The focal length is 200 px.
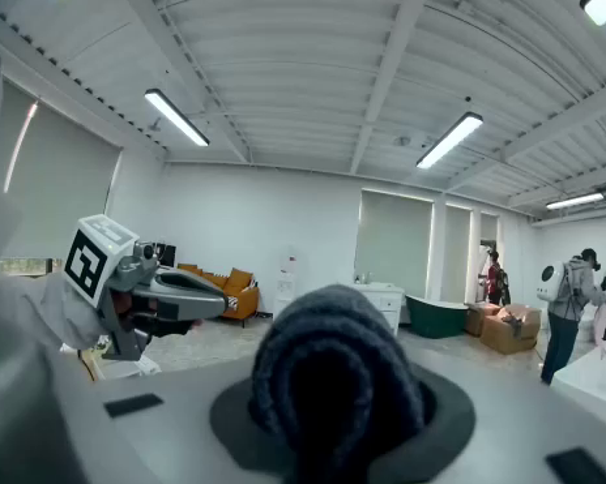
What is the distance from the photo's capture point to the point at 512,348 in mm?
1566

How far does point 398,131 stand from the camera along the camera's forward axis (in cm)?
179.5

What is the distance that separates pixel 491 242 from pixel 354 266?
3.206 meters

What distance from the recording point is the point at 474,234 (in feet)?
10.124

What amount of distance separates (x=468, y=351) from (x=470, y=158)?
9.426 ft

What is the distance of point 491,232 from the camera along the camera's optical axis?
3.082 m

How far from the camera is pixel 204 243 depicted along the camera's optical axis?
3504 millimetres

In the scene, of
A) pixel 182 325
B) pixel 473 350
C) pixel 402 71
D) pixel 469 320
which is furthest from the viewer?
pixel 469 320

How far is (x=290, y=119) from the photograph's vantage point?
2270 mm

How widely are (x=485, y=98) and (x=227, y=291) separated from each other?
13.540ft

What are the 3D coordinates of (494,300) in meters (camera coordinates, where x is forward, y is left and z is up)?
(2.584, -3.588, -1.161)

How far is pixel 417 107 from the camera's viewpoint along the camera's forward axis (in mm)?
1596

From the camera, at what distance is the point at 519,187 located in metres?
2.224

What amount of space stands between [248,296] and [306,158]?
8.032ft

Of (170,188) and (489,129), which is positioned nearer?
(489,129)

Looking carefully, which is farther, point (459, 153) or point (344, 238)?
point (344, 238)

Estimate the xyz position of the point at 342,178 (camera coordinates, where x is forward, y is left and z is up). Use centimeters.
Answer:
(337.5, -68.3, 114.9)
